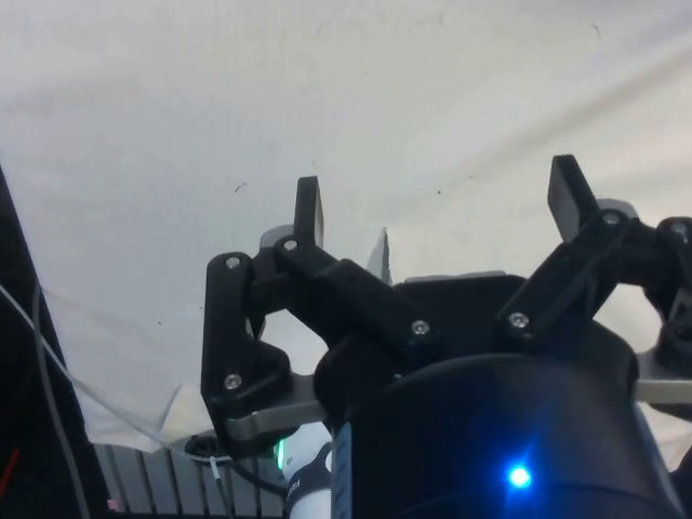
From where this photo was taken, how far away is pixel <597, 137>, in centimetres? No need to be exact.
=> ~61 centimetres
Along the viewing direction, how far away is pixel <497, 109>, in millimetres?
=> ~593 millimetres
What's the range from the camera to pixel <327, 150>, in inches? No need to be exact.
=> ~25 inches
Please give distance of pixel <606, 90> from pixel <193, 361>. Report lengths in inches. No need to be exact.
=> ~21 inches
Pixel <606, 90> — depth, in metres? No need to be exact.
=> ~0.58 metres
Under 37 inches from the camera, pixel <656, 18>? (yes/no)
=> yes
